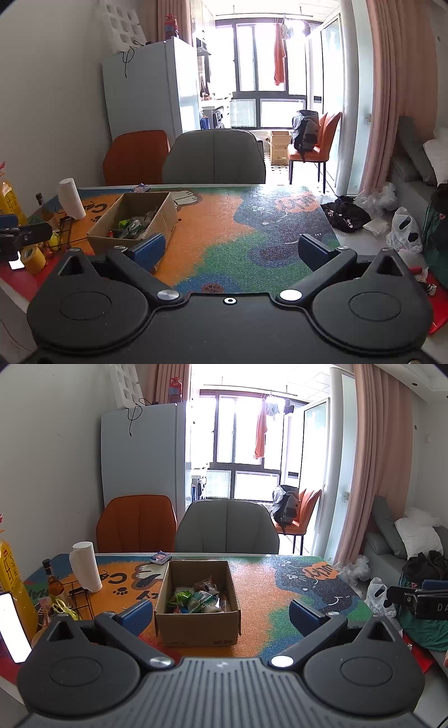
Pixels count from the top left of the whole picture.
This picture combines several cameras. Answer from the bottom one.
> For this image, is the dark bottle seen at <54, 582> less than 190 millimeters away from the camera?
no
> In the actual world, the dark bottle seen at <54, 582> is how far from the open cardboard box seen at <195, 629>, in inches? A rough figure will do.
Best guess: 16 inches.
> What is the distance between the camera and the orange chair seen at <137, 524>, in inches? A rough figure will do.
43 inches, roughly.
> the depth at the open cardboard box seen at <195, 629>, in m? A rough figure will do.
It's roughly 0.37 meters from the lens.
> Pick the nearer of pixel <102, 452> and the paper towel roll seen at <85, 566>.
It looks like the paper towel roll seen at <85, 566> is nearer.
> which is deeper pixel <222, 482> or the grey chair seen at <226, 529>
I'd go with pixel <222, 482>.
